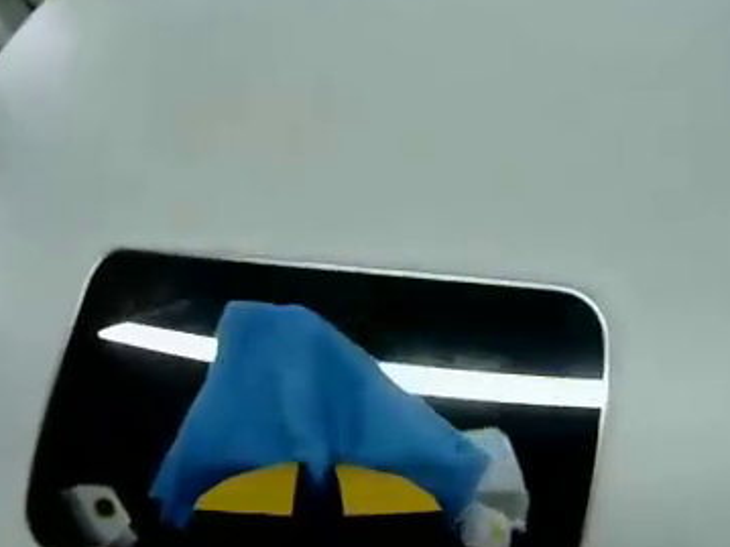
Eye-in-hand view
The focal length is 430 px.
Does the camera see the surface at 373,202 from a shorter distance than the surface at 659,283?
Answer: no
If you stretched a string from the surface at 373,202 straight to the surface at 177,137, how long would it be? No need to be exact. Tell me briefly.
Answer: Around 13 centimeters.
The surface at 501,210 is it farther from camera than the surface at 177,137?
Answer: no
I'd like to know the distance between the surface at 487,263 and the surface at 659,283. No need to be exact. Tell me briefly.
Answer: The distance is about 7 centimeters.
